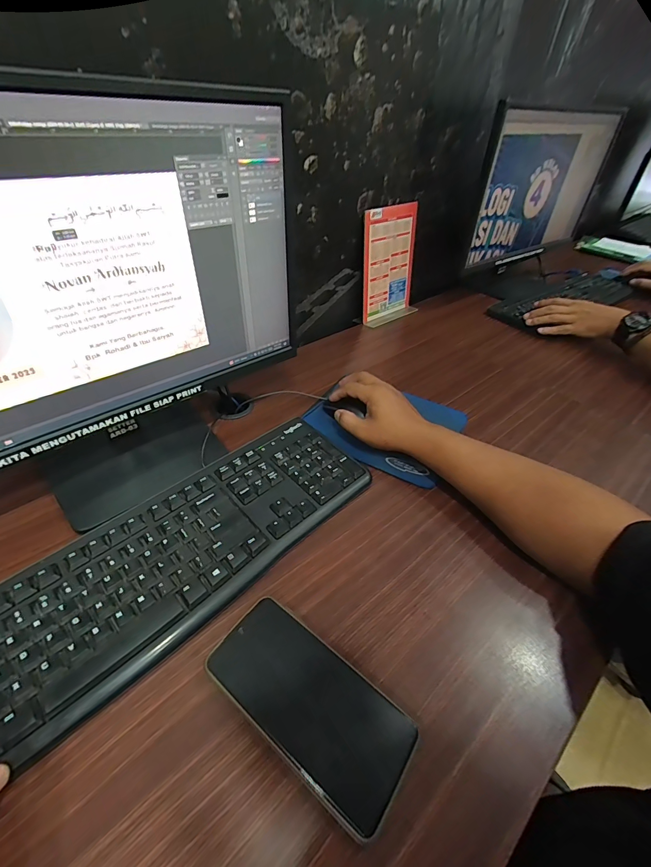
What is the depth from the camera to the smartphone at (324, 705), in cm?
29.0
